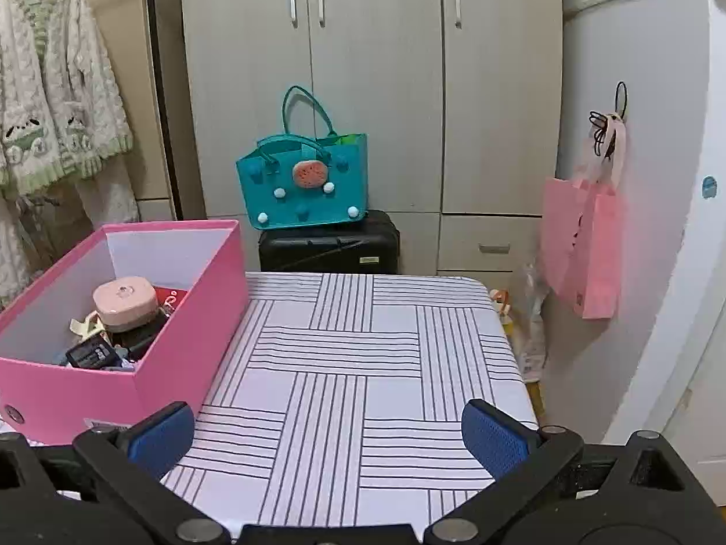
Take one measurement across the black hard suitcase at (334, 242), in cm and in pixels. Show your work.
Physical size: about 35.9 cm
Edges: (259, 242), (400, 242)
Apparent size = 400 - 259 = 141 px
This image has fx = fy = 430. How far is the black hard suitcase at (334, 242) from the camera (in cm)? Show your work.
Depth = focal length * physical size / apparent size = 430 * 35.9 / 141 = 109.5 cm
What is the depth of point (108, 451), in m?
0.078
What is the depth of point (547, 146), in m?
1.083
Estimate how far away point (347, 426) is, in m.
0.382
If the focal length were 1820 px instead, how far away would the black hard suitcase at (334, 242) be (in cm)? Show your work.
Depth = focal length * physical size / apparent size = 1820 * 35.9 / 141 = 463.4 cm
